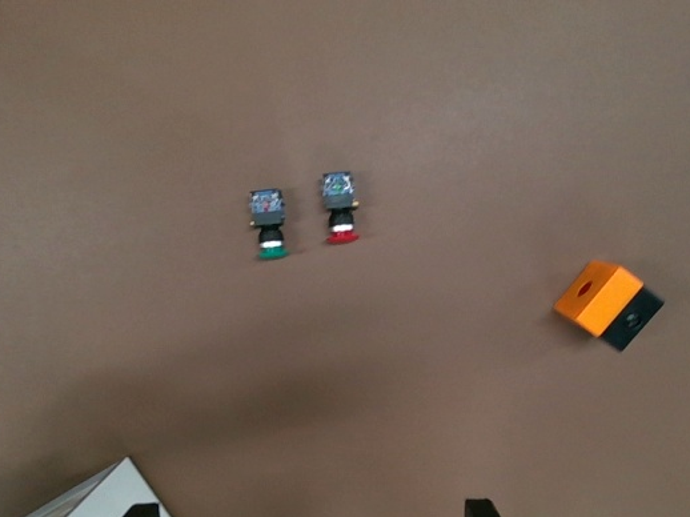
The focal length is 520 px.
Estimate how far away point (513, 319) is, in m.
0.639
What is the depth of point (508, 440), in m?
0.675
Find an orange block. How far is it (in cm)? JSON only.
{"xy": [604, 287], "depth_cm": 54.7}
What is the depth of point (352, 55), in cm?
58.5
